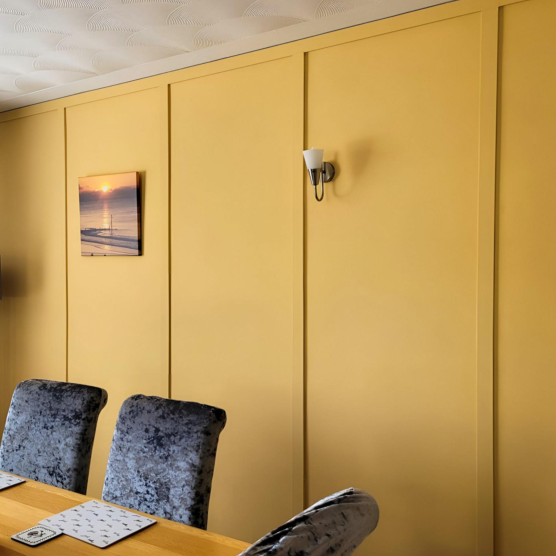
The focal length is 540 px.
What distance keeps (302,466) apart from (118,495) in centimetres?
95

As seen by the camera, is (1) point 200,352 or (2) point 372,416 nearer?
(2) point 372,416

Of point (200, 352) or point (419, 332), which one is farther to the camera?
point (200, 352)

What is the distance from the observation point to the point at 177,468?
1.85 m

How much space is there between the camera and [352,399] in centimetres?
247

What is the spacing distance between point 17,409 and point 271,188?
152 centimetres

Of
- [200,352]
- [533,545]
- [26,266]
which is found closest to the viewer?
[533,545]

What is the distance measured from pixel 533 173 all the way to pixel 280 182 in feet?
3.68

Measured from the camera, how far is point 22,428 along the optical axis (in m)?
2.24

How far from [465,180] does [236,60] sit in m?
1.32

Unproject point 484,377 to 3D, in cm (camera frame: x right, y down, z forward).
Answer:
(82, 39, 216)

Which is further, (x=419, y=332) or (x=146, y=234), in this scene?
(x=146, y=234)

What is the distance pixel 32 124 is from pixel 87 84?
0.69 metres

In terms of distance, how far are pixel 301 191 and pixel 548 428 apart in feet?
4.69

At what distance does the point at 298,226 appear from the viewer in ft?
8.44

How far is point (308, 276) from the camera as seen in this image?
8.43ft

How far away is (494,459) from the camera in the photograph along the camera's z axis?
2.16m

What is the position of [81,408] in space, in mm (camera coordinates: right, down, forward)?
(-781, 519, 2142)

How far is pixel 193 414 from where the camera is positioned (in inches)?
74.9

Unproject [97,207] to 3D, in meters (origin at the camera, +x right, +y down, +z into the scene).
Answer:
(-1.10, -0.43, 3.27)

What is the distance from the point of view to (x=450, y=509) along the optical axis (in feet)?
7.32

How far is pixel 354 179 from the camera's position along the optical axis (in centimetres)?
245

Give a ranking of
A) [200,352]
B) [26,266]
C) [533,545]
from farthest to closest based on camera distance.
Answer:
[26,266] > [200,352] > [533,545]
